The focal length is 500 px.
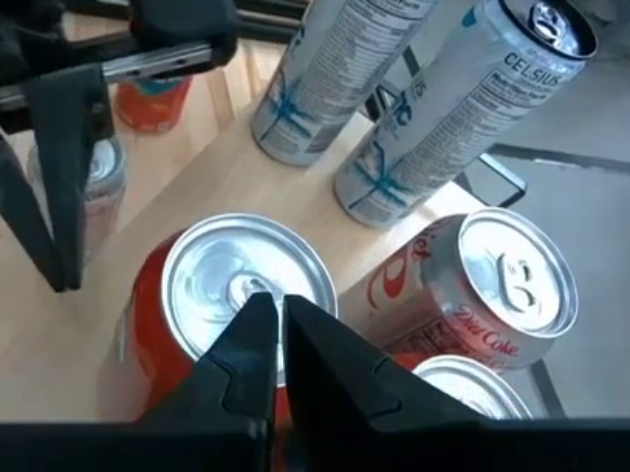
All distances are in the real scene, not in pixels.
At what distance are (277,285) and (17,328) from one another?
291 mm

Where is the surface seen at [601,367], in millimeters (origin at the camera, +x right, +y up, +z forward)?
(945, -440, 1830)

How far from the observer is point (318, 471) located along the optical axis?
0.263ft

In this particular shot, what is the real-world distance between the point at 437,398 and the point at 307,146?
0.27 m

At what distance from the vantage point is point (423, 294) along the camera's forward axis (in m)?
0.20

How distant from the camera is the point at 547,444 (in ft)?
0.13

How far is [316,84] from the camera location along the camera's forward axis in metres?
0.28

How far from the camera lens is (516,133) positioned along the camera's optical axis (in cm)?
231.1

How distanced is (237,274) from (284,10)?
597mm

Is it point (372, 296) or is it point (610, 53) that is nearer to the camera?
point (372, 296)

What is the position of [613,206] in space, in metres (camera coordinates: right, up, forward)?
(1.267, 0.127, 2.354)

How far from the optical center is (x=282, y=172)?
33.7 cm

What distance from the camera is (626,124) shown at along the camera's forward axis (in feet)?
9.08

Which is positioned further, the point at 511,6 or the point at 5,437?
the point at 511,6

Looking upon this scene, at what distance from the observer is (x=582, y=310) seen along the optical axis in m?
1.94

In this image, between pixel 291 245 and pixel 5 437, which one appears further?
pixel 291 245
